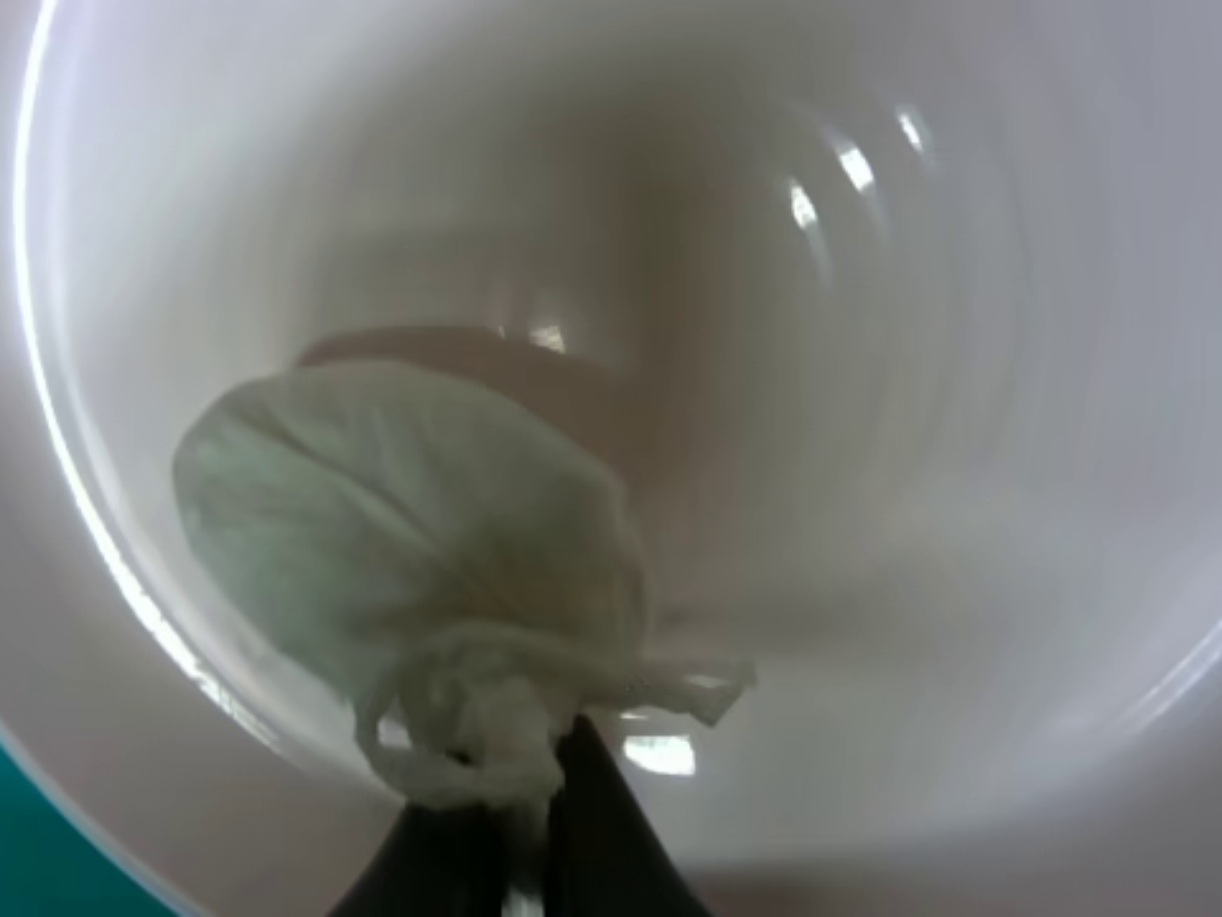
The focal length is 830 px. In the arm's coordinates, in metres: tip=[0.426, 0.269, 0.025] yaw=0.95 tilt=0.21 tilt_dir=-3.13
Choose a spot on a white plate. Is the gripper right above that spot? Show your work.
White plate: at (1039, 179)
Spot straight below the gripper: (537, 668)
Gap right in the picture ≈ 0.054 m
Gap up in the picture ≈ 0.065 m
Picture right, in the arm's axes = (cos(yaw), sin(yaw)) = (cos(0.95), sin(0.95)) = (0.582, 0.813)
Picture up, in the arm's axes = (-sin(yaw), cos(yaw)) = (-0.813, 0.582)
Move = gap right × picture right + gap up × picture up = 0.054 × (0.582, 0.813) + 0.065 × (-0.813, 0.582) = (-0.021, 0.082) m
Target = tip + move = (0.426, 0.269) + (-0.021, 0.082) = (0.405, 0.351) m
Length of the move = √((-0.021)² + 0.082²) = 0.085 m
Lined up (within 0.02 m)? 0.085 ≥ 0.02, so no
